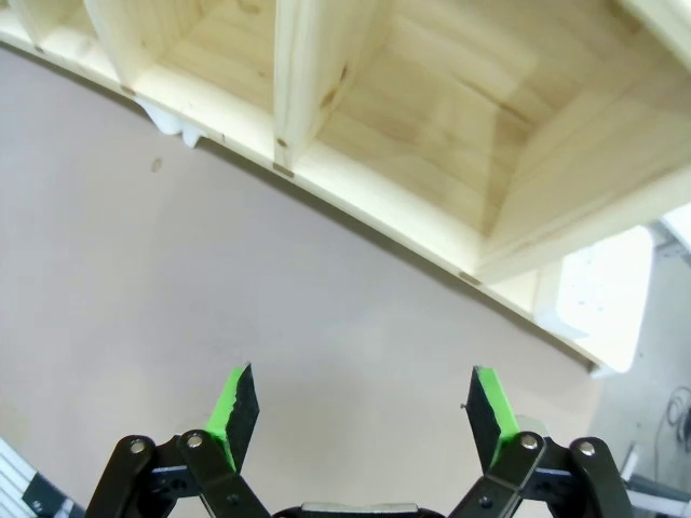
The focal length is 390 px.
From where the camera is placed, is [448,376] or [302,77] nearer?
[302,77]

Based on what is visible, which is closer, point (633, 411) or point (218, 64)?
point (218, 64)

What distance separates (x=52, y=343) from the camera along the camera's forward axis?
1.031 ft

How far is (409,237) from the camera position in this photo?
32.7cm

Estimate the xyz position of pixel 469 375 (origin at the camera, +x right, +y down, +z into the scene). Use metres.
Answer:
(0.126, 0.110, 0.381)

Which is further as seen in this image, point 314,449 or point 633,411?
point 633,411

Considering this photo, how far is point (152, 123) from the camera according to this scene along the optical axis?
1.255 feet

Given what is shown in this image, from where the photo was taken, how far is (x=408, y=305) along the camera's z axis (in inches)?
15.21

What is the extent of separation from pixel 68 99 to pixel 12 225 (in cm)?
17.1

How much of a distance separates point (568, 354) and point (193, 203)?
17.76 inches

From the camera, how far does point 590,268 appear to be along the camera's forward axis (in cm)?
33.1

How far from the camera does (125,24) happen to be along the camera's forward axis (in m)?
0.252

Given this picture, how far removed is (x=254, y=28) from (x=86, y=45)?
0.196 meters

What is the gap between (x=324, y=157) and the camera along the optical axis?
0.328 metres

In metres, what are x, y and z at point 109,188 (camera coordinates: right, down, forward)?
(-0.253, -0.085, 0.359)

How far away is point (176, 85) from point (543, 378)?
493 millimetres

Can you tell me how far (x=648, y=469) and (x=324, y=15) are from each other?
2151 mm

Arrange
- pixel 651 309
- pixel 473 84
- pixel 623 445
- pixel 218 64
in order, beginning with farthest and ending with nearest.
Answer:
pixel 651 309 → pixel 623 445 → pixel 473 84 → pixel 218 64

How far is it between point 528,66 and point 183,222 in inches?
14.38

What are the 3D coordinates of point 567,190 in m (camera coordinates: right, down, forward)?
(0.148, -0.052, 0.230)

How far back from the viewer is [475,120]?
36.3cm

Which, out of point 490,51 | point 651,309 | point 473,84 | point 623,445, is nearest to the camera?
point 490,51

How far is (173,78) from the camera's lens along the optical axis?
32.2cm
